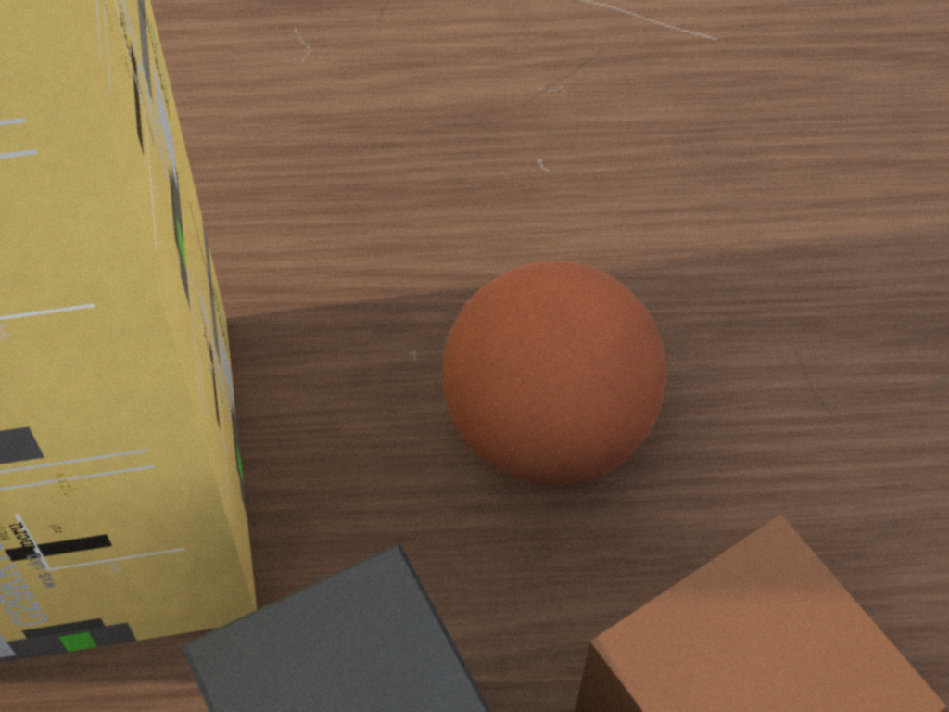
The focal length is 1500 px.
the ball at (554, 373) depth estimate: 27 cm
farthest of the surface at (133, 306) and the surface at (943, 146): the surface at (943, 146)
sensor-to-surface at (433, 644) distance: 21 cm
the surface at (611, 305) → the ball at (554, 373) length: 2 cm
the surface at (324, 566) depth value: 29 cm
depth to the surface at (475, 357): 27 cm
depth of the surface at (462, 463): 30 cm
